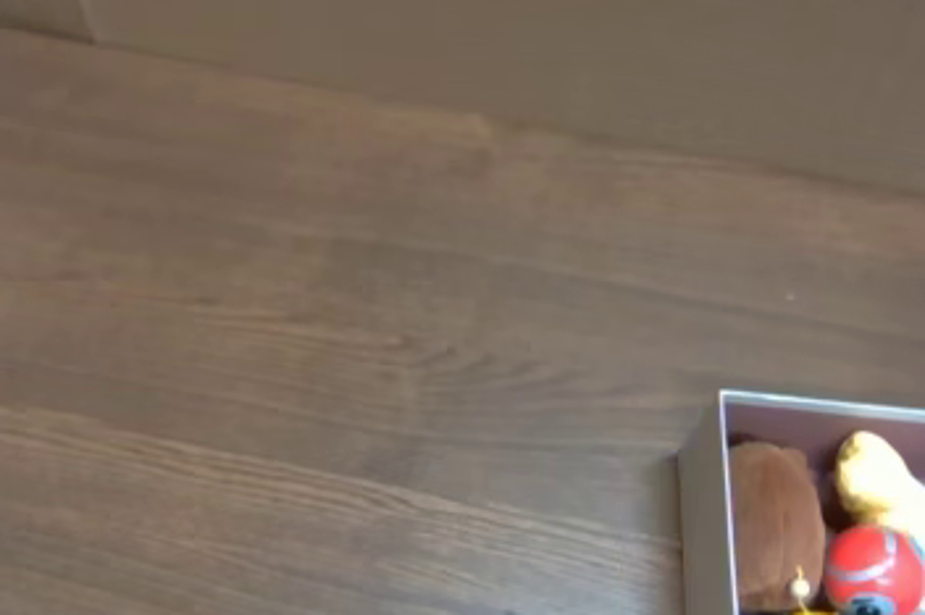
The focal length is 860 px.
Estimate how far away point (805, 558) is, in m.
0.499
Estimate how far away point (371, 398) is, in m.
0.622
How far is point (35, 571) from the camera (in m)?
0.547
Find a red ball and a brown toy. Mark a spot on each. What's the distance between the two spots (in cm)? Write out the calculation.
Red ball: pixel (876, 566), depth ≈ 49.5 cm
Brown toy: pixel (776, 498), depth ≈ 51.0 cm
Offset in the image plane ≈ 6.6 cm
Depth offset = 51.0 - 49.5 = 1.5 cm
Total distance = √(offset in the image plane² + depth offset²) = √(6.6² + 1.5²) = 6.8 cm
